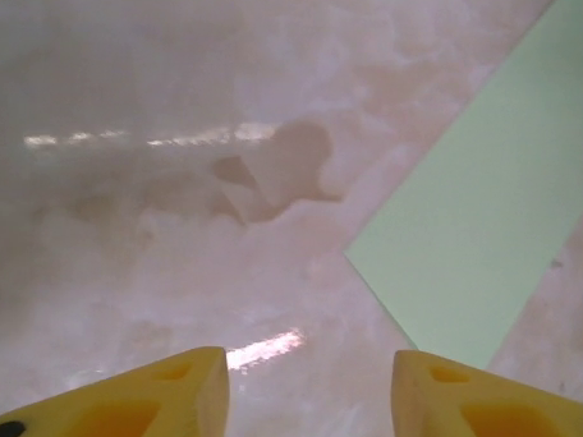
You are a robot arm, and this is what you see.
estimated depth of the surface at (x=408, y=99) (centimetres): 17.0
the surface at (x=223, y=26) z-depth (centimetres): 12.9
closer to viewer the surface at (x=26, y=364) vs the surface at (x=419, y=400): surface at (x=419, y=400)
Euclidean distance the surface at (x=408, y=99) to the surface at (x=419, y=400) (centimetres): 11.8
